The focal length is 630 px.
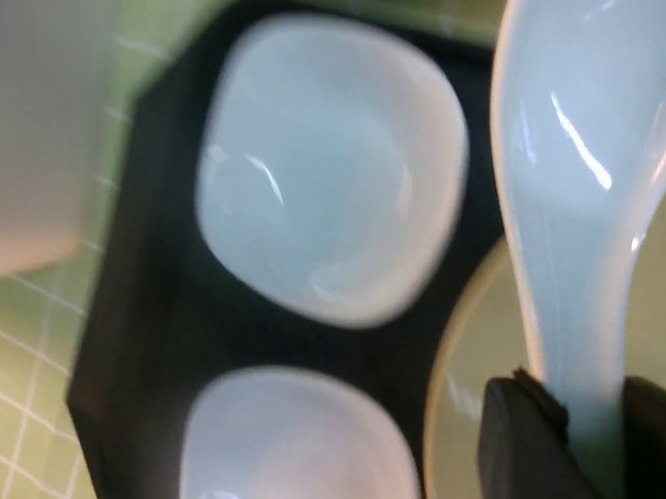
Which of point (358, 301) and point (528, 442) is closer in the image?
point (528, 442)

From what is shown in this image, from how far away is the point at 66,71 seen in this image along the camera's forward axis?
1.090ft

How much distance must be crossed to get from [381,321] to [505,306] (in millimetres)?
97

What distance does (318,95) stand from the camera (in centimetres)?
30.8

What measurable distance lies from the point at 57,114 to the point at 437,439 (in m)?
0.251

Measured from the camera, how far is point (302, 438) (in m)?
0.326

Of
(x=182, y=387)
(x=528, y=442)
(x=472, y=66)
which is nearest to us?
(x=528, y=442)

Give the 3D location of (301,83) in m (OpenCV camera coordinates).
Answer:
(-0.015, -0.080, 0.306)

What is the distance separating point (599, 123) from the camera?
12.0 cm

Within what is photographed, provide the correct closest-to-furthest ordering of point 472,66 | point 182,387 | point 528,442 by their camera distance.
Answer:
point 528,442, point 472,66, point 182,387

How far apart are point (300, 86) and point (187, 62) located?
0.067 metres

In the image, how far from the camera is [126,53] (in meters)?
0.366

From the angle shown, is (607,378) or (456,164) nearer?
(607,378)

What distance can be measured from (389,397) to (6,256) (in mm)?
209

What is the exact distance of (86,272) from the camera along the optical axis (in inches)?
15.17

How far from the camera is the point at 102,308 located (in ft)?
1.137

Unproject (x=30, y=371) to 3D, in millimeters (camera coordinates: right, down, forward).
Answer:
(-193, 78, 404)

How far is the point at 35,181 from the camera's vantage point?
1.084 feet

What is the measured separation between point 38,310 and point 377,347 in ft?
0.734

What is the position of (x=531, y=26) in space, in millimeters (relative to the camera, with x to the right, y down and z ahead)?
(37, -41, 117)

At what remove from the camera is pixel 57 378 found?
39.7 cm

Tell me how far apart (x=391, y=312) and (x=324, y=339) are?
4.2 cm

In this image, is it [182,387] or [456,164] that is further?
[182,387]
